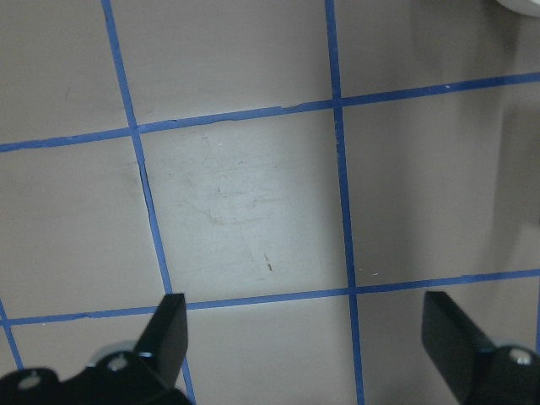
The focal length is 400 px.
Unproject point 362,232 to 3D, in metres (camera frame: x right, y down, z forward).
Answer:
(0.106, 0.038, 0.488)

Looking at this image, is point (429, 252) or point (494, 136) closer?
point (494, 136)

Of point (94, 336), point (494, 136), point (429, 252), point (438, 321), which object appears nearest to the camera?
point (438, 321)

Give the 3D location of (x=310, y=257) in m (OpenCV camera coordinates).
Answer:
(0.042, 0.071, 0.500)

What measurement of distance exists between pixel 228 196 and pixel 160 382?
1.300 feet

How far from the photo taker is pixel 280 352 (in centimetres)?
53.9

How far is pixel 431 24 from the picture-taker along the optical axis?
42.2cm

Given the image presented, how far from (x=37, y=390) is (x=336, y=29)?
0.427 meters

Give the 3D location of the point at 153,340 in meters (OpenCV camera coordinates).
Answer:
(-0.033, 0.038, 0.106)

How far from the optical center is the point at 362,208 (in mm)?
480

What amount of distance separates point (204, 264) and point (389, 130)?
28.1 cm

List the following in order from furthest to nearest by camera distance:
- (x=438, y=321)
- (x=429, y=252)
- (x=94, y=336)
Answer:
(x=94, y=336) → (x=429, y=252) → (x=438, y=321)

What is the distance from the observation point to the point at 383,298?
0.511m

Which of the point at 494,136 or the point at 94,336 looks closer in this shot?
the point at 494,136

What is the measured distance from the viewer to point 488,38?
42.3cm

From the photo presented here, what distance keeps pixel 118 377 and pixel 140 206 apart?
1.383 ft

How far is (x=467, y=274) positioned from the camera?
49.8 cm

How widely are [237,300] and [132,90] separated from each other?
290 millimetres

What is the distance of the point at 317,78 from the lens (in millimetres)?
441

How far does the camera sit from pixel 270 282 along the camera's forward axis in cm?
51.1

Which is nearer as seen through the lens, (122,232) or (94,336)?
(122,232)

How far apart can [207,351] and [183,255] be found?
14.5 cm

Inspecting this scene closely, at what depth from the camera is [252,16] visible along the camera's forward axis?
42.6 centimetres
